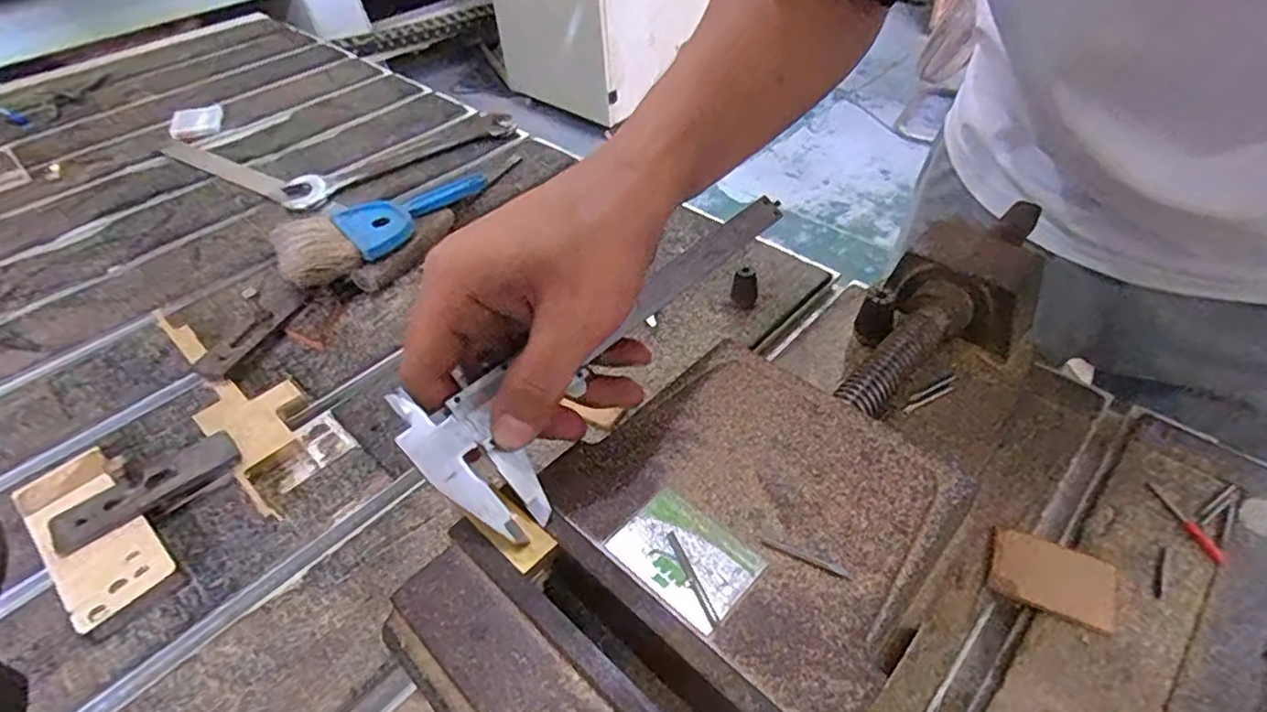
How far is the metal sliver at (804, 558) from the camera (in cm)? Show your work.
Edges: (760, 539), (849, 576)
Actual size across the line of sight ≈ 3.5 cm
Size in pixels = √((849 − 760)² + (576 − 539)²) = 96 px
Focal length ≈ 640 px
Depth = focal length × actual size / size in pixels = 640 × 3.5 / 96 = 23.3 cm
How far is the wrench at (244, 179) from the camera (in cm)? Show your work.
Edges: (162, 153), (329, 194)
Actual size across the line of sight ≈ 18.6 cm
Size in pixels = √((329 − 162)² + (194 − 153)²) = 172 px
Depth = focal length × actual size / size in pixels = 640 × 18.6 / 172 = 69.2 cm
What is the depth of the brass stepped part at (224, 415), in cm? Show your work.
Edges: (155, 312), (282, 518)
Actual size across the line of sight ≈ 17.0 cm
Size in pixels = √((282 − 155)² + (518 − 312)²) = 242 px
Depth = focal length × actual size / size in pixels = 640 × 17.0 / 242 = 45.0 cm
